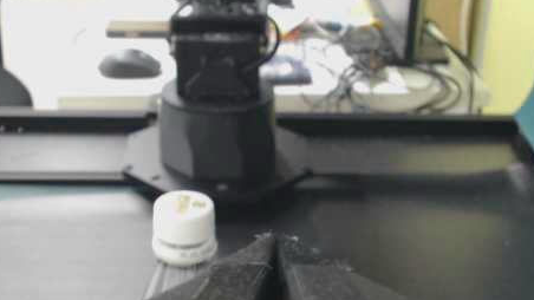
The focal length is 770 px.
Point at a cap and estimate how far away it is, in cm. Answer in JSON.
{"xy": [186, 226], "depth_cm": 37.5}
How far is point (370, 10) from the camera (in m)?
1.80
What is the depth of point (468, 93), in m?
1.44
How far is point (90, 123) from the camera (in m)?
1.02
